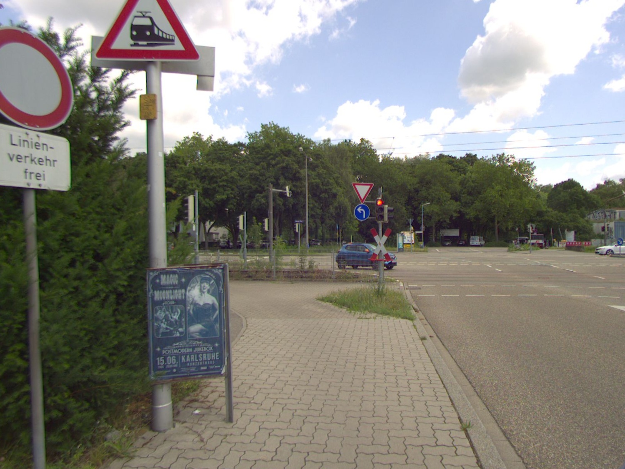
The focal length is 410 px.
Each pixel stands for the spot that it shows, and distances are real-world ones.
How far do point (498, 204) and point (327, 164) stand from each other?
33988mm

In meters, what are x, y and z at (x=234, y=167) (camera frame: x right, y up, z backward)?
(-10.93, 9.10, -58.63)

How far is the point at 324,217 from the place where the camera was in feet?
193

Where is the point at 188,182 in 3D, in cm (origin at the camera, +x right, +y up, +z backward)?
(-1563, 634, -5276)

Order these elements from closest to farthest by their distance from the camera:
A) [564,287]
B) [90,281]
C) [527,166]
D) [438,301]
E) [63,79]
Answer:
[63,79], [90,281], [438,301], [564,287], [527,166]

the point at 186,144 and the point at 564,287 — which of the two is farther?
the point at 186,144

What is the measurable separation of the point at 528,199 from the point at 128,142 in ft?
256

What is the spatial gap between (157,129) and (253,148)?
61.5 m

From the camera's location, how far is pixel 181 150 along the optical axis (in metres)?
73.5

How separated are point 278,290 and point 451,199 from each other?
67.6 meters

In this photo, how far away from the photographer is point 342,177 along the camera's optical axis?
67.2 m

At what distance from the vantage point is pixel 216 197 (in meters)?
53.1

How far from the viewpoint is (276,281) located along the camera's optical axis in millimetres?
16707

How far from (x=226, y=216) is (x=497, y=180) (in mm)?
49244

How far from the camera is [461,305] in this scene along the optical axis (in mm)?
9877

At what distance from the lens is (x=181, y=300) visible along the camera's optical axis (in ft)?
35.2

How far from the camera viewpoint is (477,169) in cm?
7604

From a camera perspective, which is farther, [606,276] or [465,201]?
[465,201]

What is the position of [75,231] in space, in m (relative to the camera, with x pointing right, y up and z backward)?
(-1.77, 0.02, -3.15)

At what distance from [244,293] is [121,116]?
949cm

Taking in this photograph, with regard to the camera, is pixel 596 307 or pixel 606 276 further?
pixel 606 276

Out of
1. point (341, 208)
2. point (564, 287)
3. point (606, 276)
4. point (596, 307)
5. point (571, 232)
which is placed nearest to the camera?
point (596, 307)

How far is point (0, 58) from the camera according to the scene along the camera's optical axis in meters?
2.47
